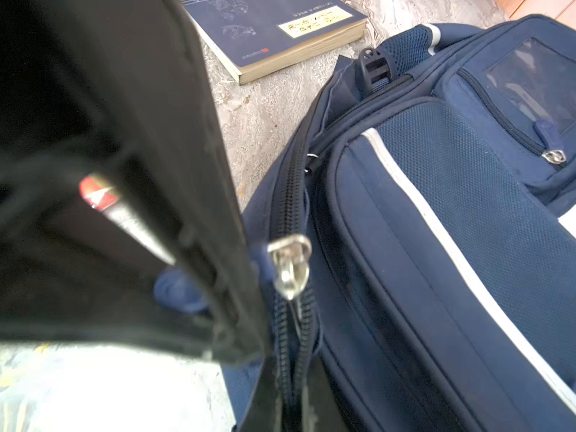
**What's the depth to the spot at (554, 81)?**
Around 20.8 centimeters

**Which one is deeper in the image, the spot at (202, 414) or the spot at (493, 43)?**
The spot at (493, 43)

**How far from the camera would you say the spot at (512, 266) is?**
Around 12.9 centimeters

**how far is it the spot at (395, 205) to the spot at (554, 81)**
Around 22.3 centimeters

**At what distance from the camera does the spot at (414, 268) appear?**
Around 11.3 centimeters

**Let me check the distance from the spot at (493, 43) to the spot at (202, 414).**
Around 33.1 centimeters

